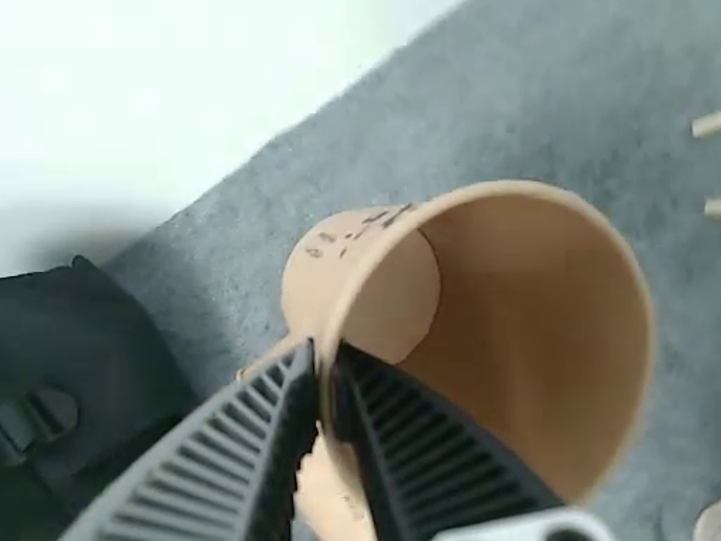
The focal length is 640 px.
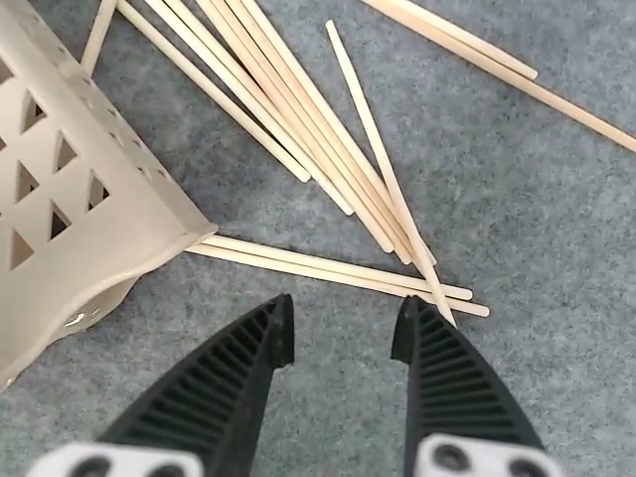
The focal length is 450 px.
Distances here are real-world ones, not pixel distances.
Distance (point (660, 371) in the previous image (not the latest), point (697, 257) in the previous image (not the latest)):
0.063 m
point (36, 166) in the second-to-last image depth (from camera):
0.431 m
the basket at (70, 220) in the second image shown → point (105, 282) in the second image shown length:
0.023 m
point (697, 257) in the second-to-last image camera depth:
0.328 m
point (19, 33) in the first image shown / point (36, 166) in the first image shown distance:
0.104 m
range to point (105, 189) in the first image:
0.470 m
